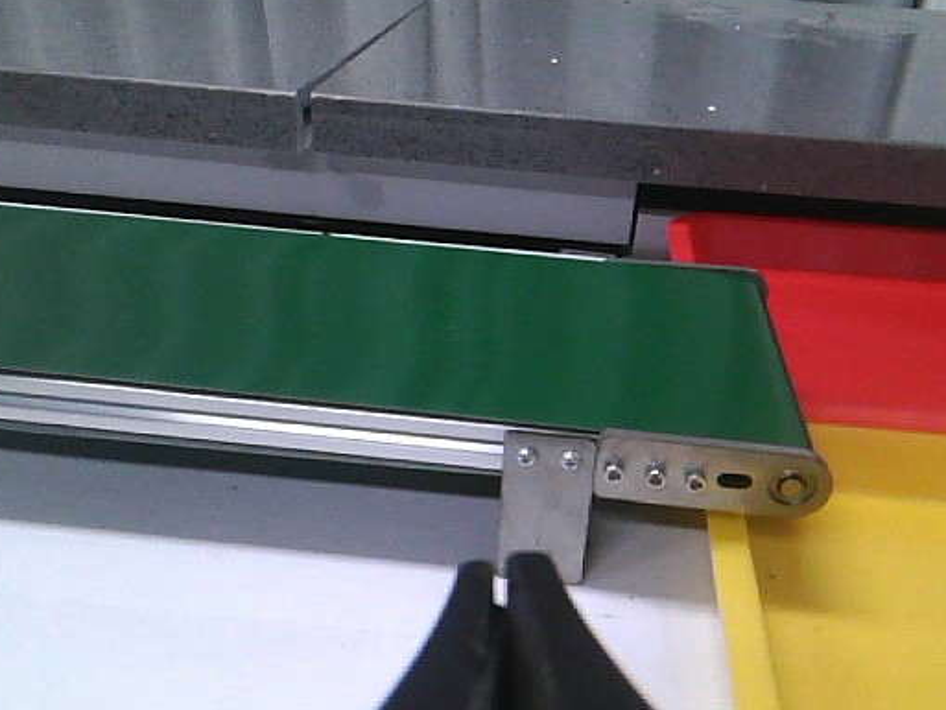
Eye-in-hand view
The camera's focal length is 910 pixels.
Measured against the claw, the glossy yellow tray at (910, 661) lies right.
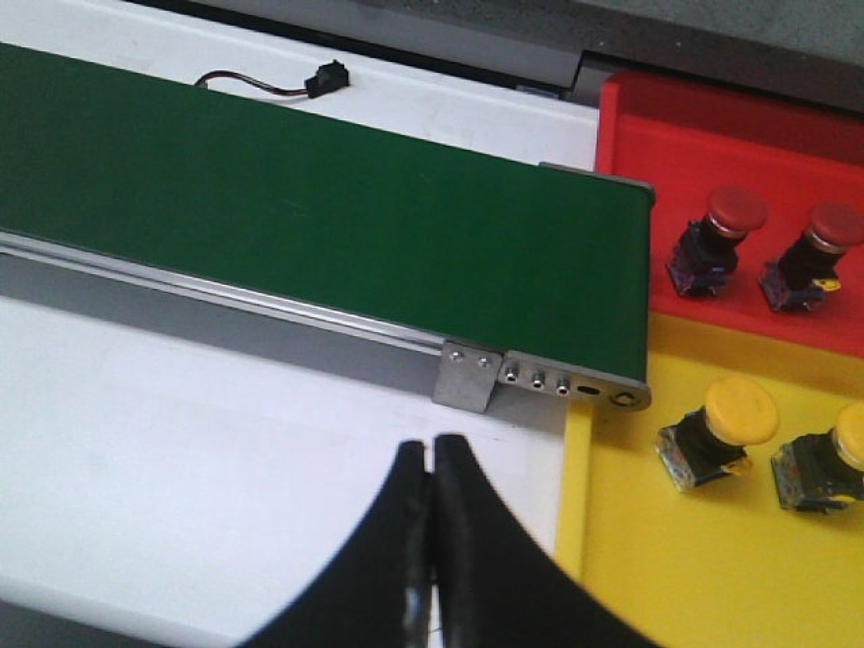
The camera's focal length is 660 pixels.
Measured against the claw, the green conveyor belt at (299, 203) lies left.
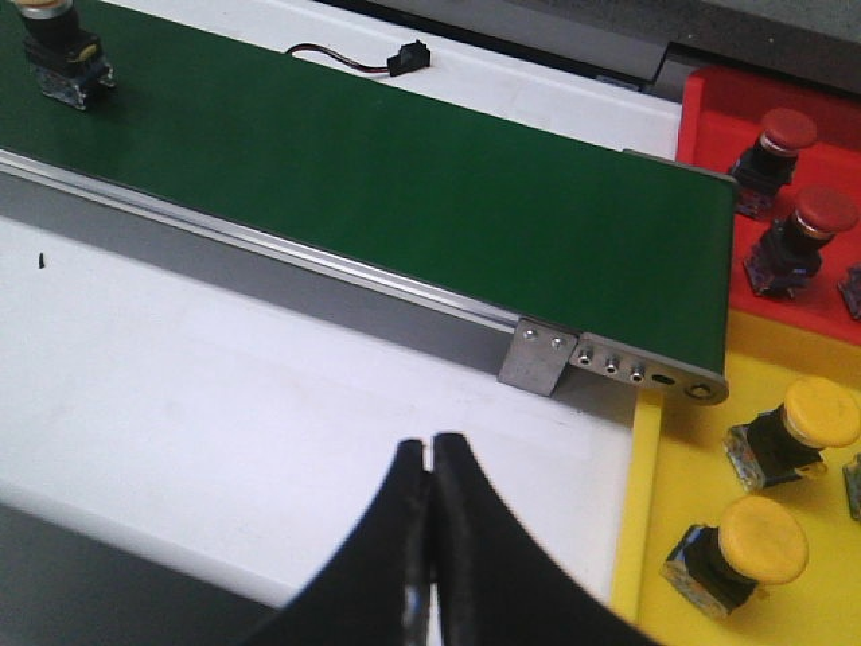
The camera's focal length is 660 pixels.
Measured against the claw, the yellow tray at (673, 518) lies right.
